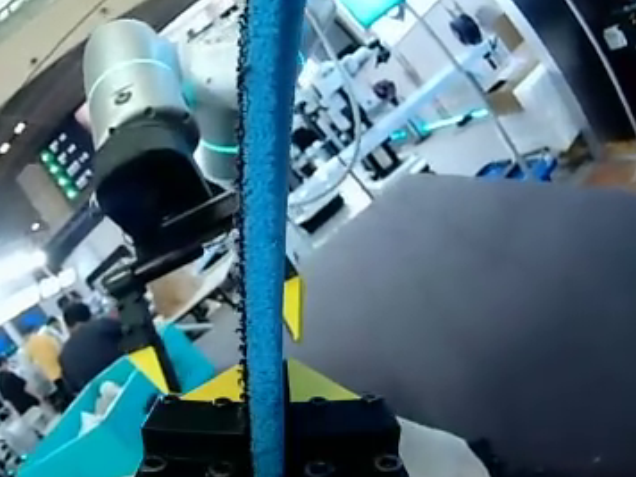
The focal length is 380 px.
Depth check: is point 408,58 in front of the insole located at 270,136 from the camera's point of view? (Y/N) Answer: N.
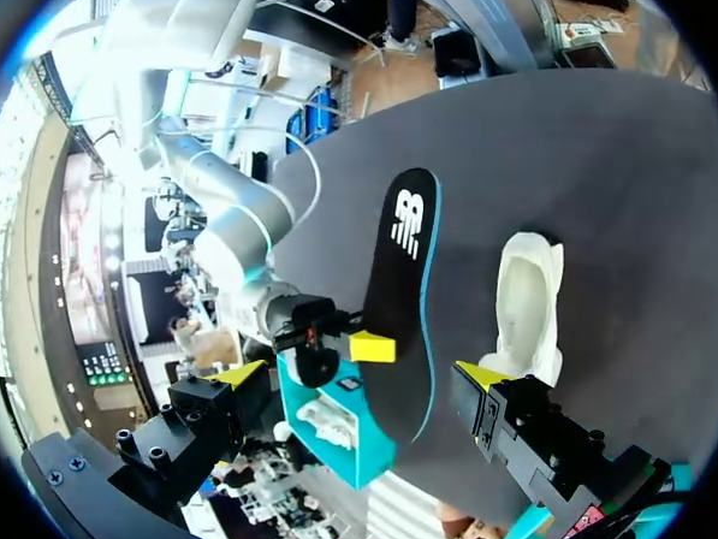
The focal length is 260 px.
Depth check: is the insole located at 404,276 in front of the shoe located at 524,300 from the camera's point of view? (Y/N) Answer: Y.
